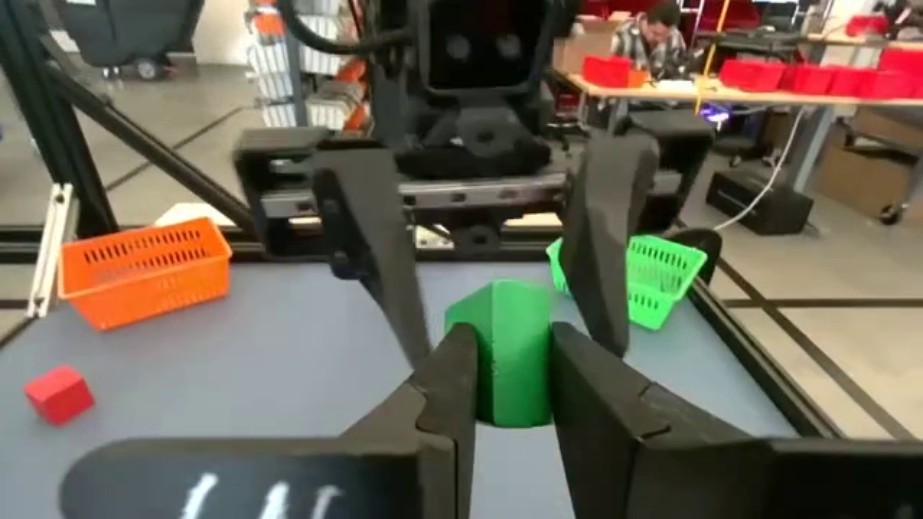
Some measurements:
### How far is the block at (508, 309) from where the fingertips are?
1.0 centimetres

